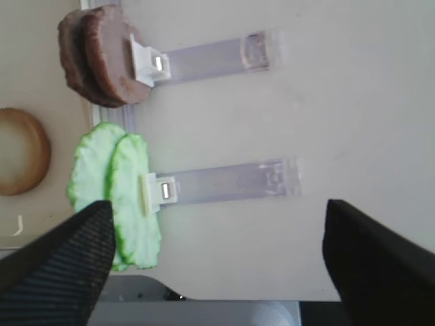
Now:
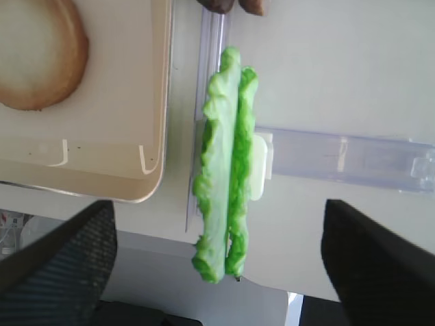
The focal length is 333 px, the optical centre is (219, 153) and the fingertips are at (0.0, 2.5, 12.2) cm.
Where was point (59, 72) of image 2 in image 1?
[31, 165]
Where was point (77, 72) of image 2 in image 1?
[43, 163]
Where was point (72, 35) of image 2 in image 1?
[37, 140]
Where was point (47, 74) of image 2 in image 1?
[24, 168]
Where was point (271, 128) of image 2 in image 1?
[174, 172]
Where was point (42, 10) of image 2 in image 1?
[19, 129]
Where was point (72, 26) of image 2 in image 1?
[37, 134]
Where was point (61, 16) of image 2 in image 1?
[29, 130]
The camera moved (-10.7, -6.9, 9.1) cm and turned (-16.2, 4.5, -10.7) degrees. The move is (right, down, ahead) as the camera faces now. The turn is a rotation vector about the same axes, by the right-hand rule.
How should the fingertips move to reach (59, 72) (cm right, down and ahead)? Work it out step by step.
In image 1: (31, 165)
Lens distortion: small
Without the rotation = (31, 165) rotated by (16.2, -4.5, 10.7) degrees = (-5, 26)
Parallax in x = -5 − 59 = -64 px
Pixels from centre = -5 − 219 = -224 px
Depth = (focal length × move right − pixels from centre × move ahead) ÷ parallax = (333 × (-10.7) − (-224) × 9.1) ÷ (-64) = (-3563.1 − (-2038.4)) ÷ (-64) = -1524.7 ÷ (-64) = 23.8 cm
Right of the camera ≈ -11.3 cm
Down from the camera ≈ -5.7 cm
From the fingertips = (right, down, depth) − fingertips = (-11.3, -5.7, 23.8) − (0.0, 2.5, 12.2) = (-11.3, -8.2, 11.6) cm
Between the fingers? no
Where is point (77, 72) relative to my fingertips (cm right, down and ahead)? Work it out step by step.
In image 1: (43, 163)
Lens distortion: small
Without the rotation = (43, 163) rotated by (16.2, -4.5, 10.7) degrees = (9, 26)
Parallax in x = 9 − 77 = -68 px
Pixels from centre = 9 − 219 = -210 px
Depth = (focal length × move right − pixels from centre × move ahead) ÷ parallax = (333 × (-10.7) − (-210) × 9.1) ÷ (-68) = (-3563.1 − (-1911)) ÷ (-68) = -1652.1 ÷ (-68) = 24.3 cm
Right of the camera = (x − centre x) × depth ÷ focal length = (77 − 219) × 24.3 ÷ 333 = -10.4 cm
Down from the camera = (y − centre y) × depth ÷ focal length = (72 − 153) × 24.3 ÷ 333 = -5.9 cm
From the fingertips = (right, down, depth) − fingertips = (-10.4, -5.9, 24.3) − (0.0, 2.5, 12.2) = (-10.4, -8.4, 12.1) cm
Between the fingers? no
